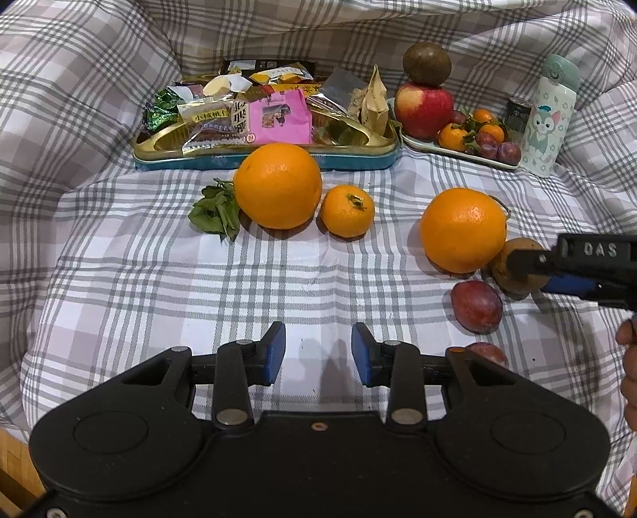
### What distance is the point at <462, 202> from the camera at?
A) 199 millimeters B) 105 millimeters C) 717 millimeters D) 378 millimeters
A

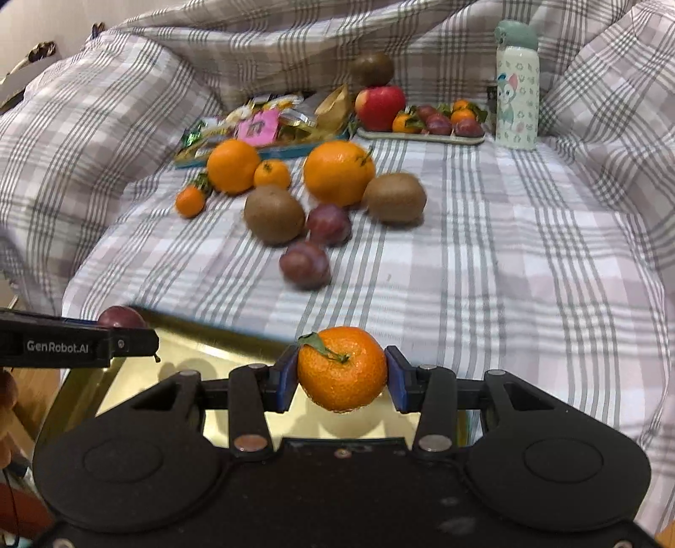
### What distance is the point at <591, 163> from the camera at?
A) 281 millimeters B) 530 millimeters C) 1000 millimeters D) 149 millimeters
A

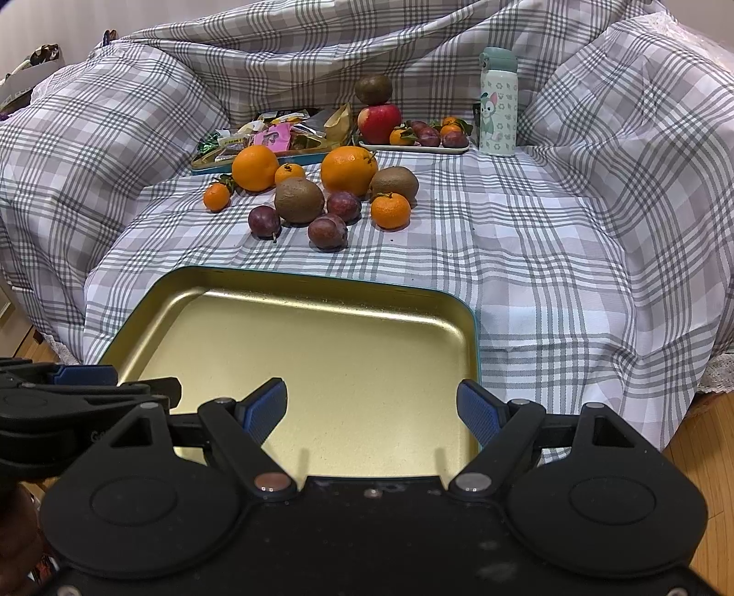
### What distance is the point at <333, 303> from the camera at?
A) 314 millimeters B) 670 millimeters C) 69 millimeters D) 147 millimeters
A

